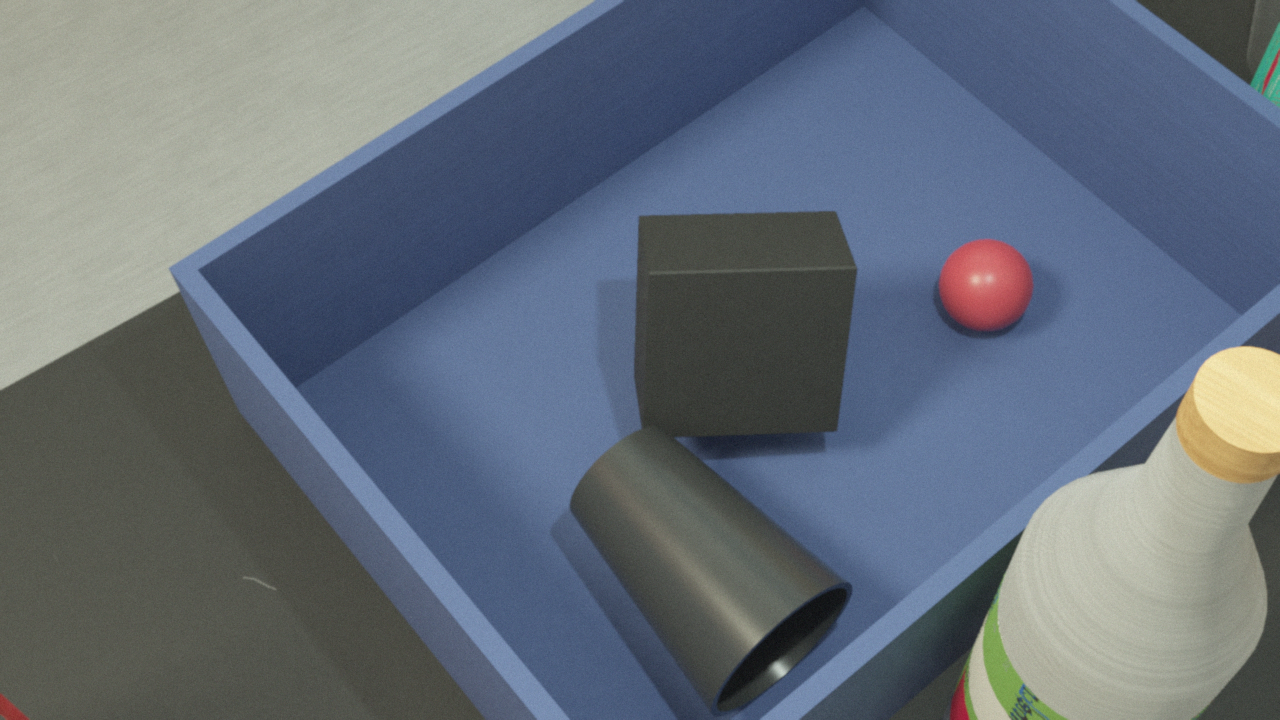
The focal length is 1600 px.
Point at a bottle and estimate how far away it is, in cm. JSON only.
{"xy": [1140, 571], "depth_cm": 45.3}
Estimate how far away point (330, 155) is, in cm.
173.2
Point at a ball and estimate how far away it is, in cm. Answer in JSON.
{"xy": [986, 285], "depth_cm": 72.4}
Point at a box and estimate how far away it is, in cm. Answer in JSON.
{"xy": [742, 322], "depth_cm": 65.9}
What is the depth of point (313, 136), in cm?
174.6
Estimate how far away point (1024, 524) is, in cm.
57.9
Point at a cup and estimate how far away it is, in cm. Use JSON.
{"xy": [706, 568], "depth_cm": 62.3}
